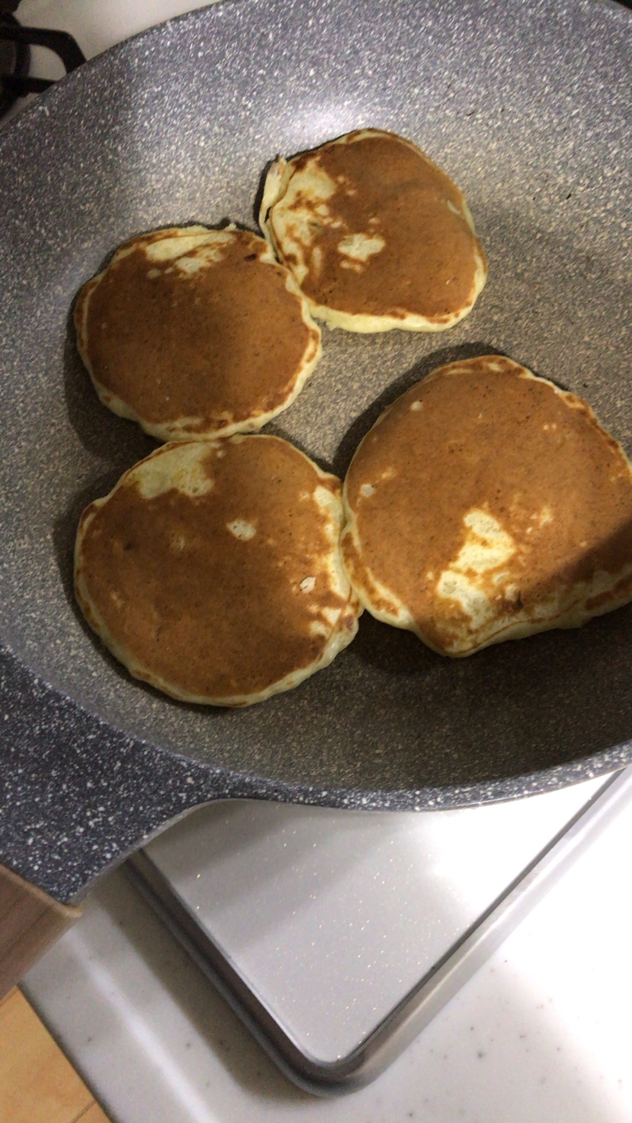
Prompt: Looking at the pancake at (219, 571), how wide is it? Measure in centimetres. Round it. Reply in plain English.
Response: Maybe 9 cm.

Prompt: If I'm looking through this camera, how far away is the pancake at (219, 571)? Measure in centimetres. Round it. Reply in plain English.
Response: The pancake at (219, 571) sits about 35 cm away.

